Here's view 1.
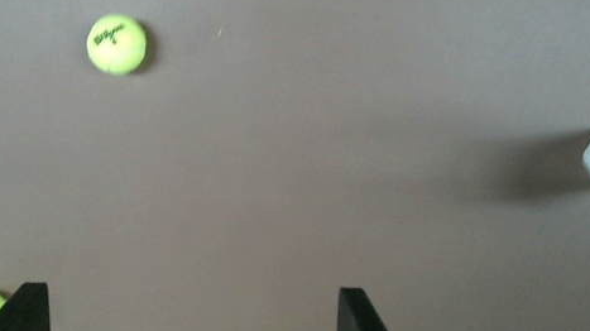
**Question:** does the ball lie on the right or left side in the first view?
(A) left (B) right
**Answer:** (A) left

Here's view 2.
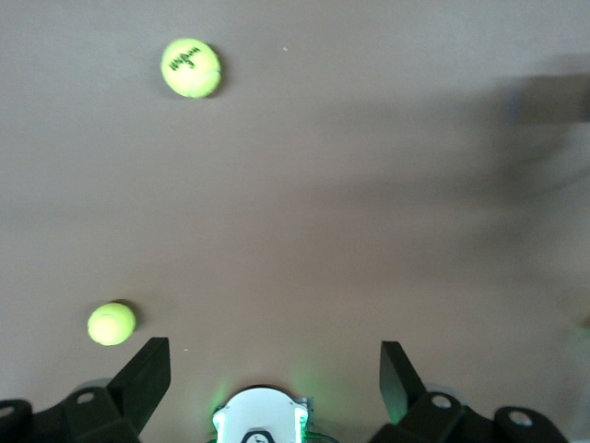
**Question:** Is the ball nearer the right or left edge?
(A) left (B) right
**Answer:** (A) left

